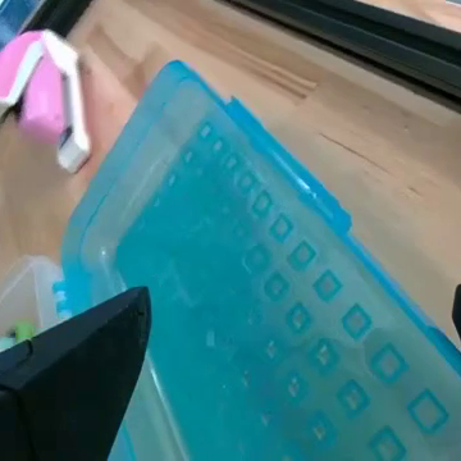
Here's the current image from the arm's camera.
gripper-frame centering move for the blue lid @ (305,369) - 4 mm to the right and 50 mm down
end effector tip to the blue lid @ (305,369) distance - 62 mm
